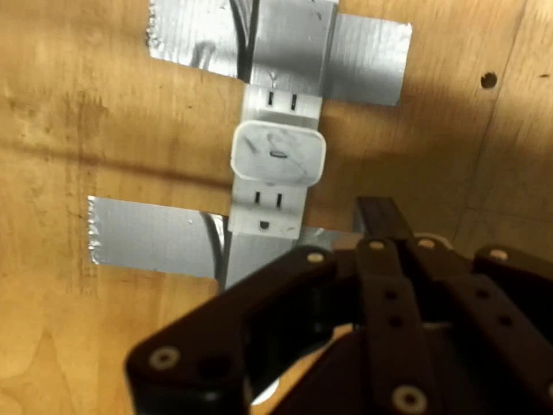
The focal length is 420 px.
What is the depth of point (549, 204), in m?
0.283
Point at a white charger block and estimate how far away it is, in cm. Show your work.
Location: (277, 154)
Edge pixels: (232, 147), (324, 160)
Apparent size = √((324 - 232)² + (160 - 147)²) = 93 px
Physical size ≈ 4.2 cm
Distance from the camera = focal length × physical size / apparent size = 420 × 4.2 / 93 = 19.0 cm
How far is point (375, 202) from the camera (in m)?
0.162
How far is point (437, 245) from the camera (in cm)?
13.0
